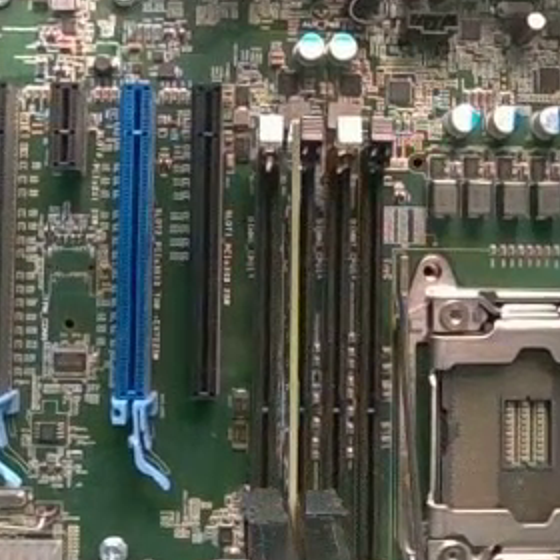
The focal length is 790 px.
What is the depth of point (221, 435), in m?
0.23
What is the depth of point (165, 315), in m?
0.23
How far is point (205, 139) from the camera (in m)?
0.23
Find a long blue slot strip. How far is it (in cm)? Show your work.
Position in the image: (133, 403)
Endpoints: (126, 83), (140, 470)
Span in the image = √((140 - 126)² + (470 - 83)²) = 387 px
Actual span ≈ 10.9 cm
Distance = focal length × actual span / span in the image = 790 × 10.9 / 387 = 22.3 cm
